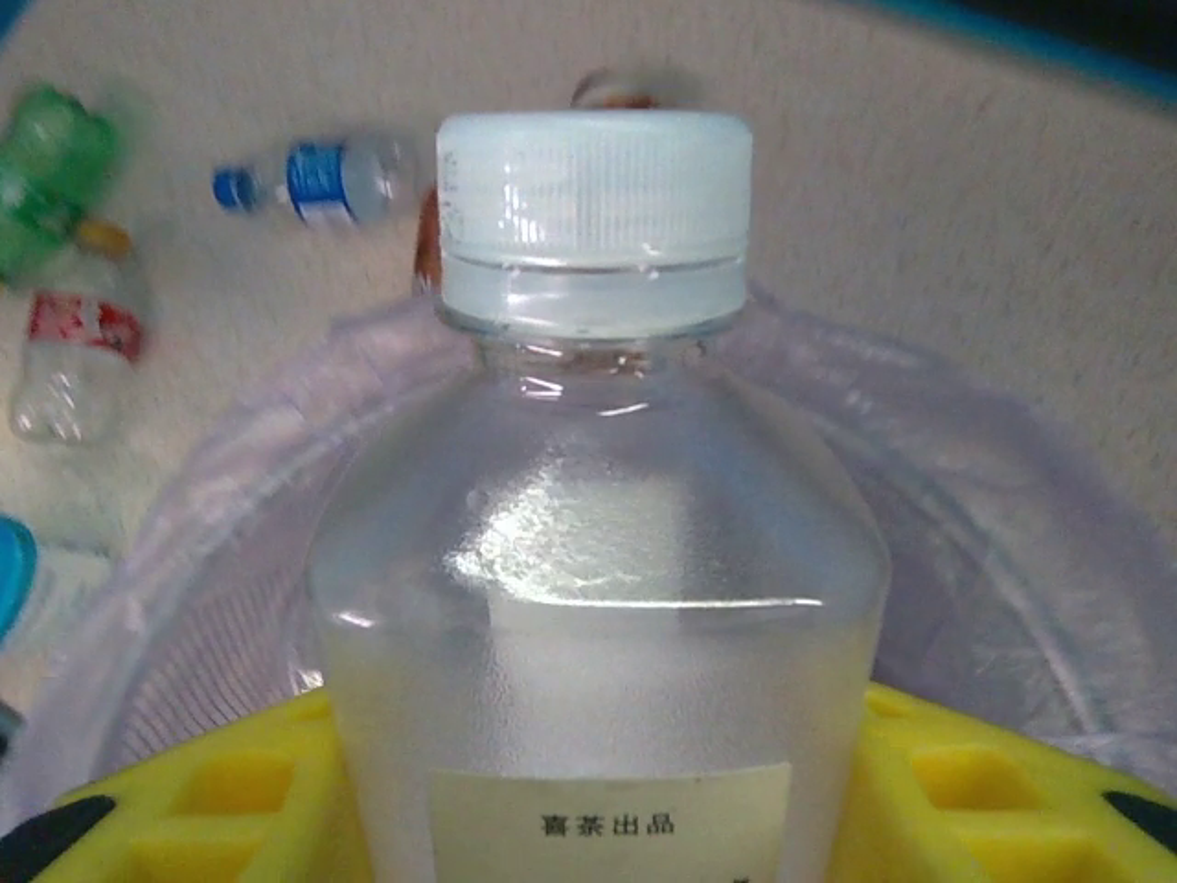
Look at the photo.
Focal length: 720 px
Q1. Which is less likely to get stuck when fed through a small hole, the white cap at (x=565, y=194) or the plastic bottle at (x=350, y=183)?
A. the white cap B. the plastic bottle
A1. A

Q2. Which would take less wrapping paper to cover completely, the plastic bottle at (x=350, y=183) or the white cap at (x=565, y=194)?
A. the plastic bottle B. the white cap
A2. B

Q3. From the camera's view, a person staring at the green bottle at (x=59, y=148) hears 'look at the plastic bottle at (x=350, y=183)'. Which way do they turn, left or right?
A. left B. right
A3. B

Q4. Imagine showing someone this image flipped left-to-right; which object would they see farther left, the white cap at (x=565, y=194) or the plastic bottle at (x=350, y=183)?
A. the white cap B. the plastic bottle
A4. A

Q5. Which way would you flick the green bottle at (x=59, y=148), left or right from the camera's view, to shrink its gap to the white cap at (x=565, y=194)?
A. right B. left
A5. A

